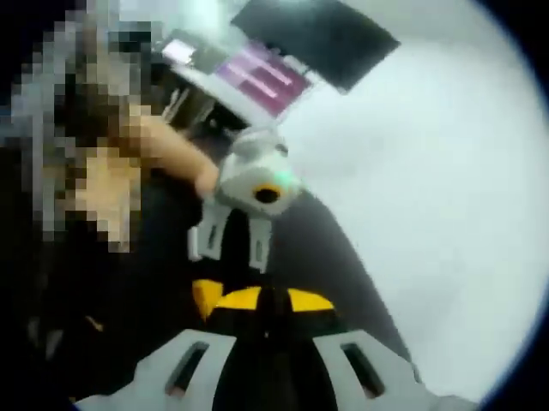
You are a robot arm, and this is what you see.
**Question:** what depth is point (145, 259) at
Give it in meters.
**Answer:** roughly 0.135 m

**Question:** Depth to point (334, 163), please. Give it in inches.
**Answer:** roughly 38.0 in

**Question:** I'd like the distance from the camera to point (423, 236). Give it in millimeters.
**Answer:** roughly 461 mm

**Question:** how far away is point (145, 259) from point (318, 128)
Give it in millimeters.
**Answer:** roughly 1323 mm

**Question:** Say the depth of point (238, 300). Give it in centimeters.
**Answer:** roughly 9.2 cm

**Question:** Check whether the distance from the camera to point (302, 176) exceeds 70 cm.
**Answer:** yes

